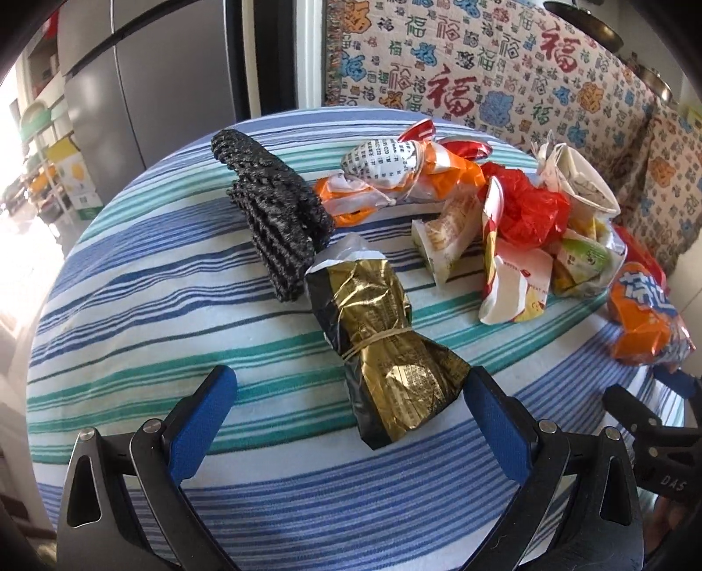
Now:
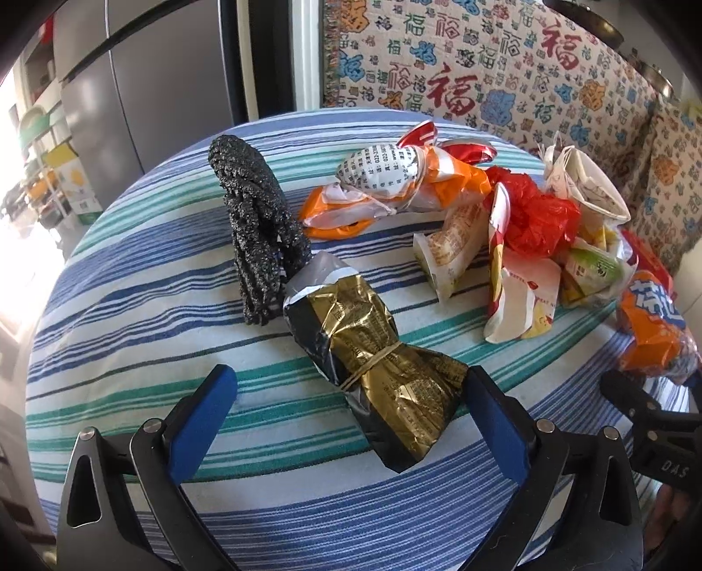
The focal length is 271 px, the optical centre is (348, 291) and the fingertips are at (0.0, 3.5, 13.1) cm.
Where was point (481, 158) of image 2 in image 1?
[477, 154]
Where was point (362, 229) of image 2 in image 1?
[364, 218]
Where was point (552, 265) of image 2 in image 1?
[544, 255]
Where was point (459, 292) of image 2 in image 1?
[455, 277]
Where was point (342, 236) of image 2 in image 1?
[345, 224]
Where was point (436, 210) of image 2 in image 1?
[433, 201]
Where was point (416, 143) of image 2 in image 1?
[415, 139]
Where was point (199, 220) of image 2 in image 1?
[205, 209]
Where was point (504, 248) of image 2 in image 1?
[497, 236]
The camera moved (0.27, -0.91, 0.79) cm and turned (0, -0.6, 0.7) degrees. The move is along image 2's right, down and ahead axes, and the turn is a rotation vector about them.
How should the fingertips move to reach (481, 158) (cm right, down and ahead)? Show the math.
In image 1: (477, 154)
Lens distortion: too large to triangulate
Depth ≈ 16.2 cm
Right of the camera ≈ 9.6 cm
Down from the camera ≈ -9.6 cm
Offset = (right, down, depth) − fingertips = (9.6, -9.6, 16.2) − (0.0, 3.5, 13.1) = (9.6, -13.1, 3.1) cm
Is that point where the fingertips would close? no
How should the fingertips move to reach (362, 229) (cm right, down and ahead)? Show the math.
In image 1: (364, 218)
Lens distortion: too large to triangulate
Depth ≈ 14.9 cm
Right of the camera = (x − centre x) × depth ÷ focal length = (362 − 348) × 14.9 ÷ 271 = 0.8 cm
Down from the camera = (y − centre y) × depth ÷ focal length = (229 − 291) × 14.9 ÷ 271 = -3.4 cm
Offset = (right, down, depth) − fingertips = (0.8, -3.4, 14.9) − (0.0, 3.5, 13.1) = (0.8, -6.9, 1.8) cm
Is that point where the fingertips would close? no
